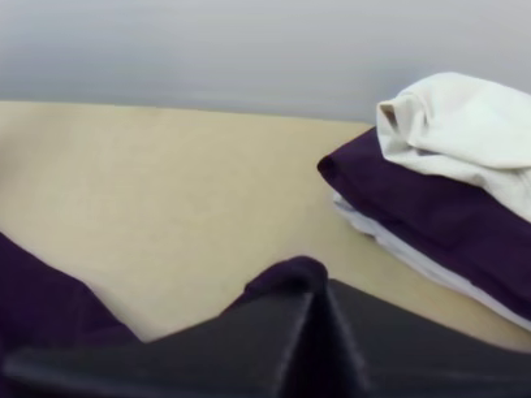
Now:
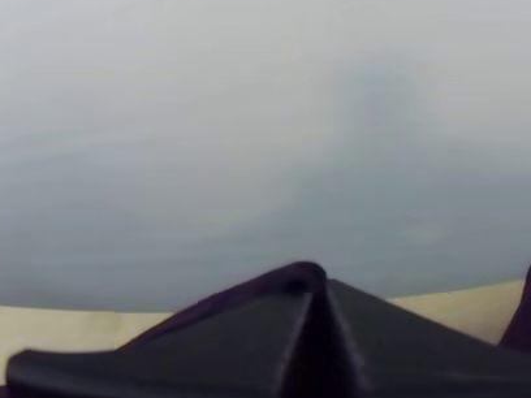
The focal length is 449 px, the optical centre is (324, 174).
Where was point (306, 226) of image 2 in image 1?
[293, 87]
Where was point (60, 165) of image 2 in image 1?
[136, 17]
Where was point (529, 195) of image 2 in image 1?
hidden
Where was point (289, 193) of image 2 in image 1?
[287, 61]
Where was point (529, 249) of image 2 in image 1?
hidden
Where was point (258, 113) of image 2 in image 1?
[280, 5]
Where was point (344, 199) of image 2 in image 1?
[321, 72]
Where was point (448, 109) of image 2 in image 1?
[396, 26]
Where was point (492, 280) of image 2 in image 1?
hidden
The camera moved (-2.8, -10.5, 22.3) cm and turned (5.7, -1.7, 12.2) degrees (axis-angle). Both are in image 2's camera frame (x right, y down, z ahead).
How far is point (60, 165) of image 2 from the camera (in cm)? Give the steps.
Same point in image 1: (136, 17)
Lens distortion: too large to triangulate
Estimated depth ≈ 41.0 cm
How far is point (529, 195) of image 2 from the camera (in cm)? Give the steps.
Same point in image 1: hidden, so can't triangulate
Estimated depth ≈ 40.8 cm
